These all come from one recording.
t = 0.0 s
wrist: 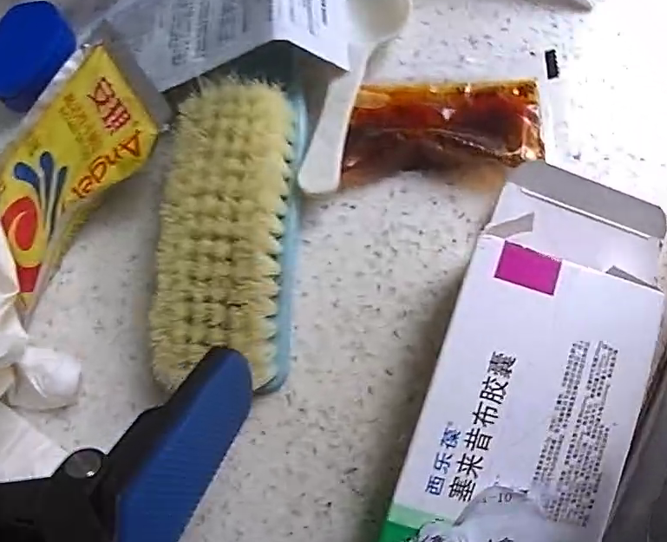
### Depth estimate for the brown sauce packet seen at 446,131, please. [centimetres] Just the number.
15.8

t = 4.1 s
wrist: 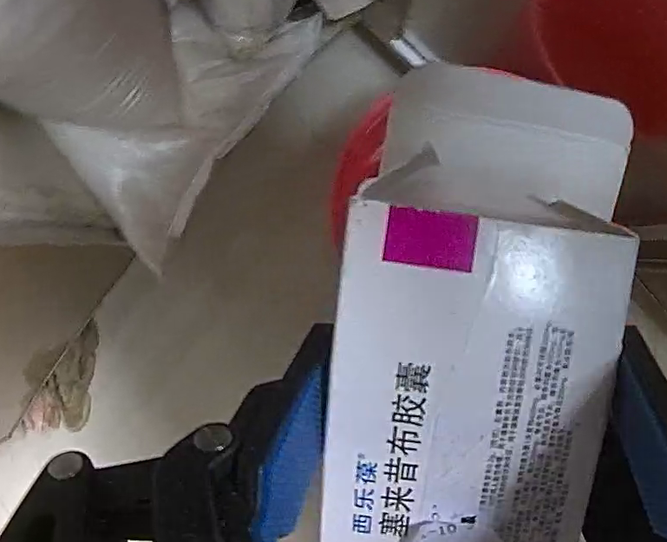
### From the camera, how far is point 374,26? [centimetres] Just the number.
53.3

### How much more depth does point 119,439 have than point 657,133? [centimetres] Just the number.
34.2

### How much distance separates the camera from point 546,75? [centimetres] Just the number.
36.8

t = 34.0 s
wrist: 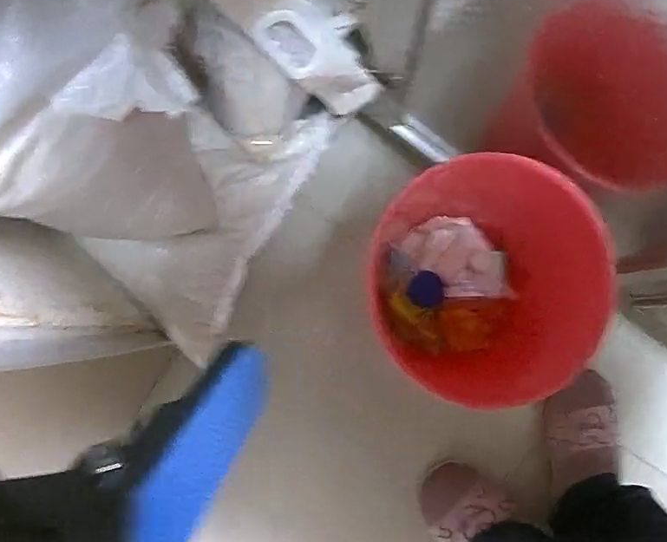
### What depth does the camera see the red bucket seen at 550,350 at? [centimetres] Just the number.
48.0

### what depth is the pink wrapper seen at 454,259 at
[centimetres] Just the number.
60.3

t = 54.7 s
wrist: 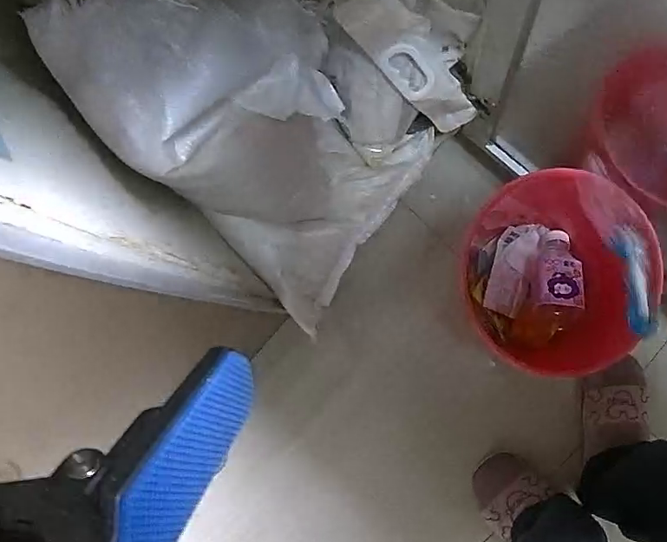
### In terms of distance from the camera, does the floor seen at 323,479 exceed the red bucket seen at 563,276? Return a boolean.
True

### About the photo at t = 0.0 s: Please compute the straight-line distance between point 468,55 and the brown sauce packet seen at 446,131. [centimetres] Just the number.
3.6

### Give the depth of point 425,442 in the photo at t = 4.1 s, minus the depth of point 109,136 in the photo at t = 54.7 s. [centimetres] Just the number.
-26.3

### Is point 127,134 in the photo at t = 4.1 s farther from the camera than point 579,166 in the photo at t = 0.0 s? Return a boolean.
True

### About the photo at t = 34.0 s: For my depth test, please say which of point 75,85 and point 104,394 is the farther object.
point 104,394

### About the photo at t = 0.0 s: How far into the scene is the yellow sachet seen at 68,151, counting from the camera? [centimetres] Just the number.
17.0

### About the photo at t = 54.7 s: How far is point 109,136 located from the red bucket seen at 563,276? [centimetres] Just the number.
55.0

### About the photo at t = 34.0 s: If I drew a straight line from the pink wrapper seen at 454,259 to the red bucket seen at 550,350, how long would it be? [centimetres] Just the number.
16.8

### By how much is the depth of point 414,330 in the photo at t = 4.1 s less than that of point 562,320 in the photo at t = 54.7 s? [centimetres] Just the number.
54.9

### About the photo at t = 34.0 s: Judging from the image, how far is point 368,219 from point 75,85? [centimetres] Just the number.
45.5

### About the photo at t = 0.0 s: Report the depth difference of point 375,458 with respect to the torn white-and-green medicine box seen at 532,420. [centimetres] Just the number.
2.5

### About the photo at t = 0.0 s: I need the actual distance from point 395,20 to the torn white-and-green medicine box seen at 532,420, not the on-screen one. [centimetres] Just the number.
13.7

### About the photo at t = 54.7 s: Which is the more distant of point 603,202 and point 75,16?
point 603,202

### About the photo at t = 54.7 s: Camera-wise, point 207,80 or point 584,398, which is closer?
point 207,80

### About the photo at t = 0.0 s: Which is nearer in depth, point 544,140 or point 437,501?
point 437,501

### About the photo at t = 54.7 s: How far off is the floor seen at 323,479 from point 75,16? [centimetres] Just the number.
67.0

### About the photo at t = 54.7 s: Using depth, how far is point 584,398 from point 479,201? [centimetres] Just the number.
32.7

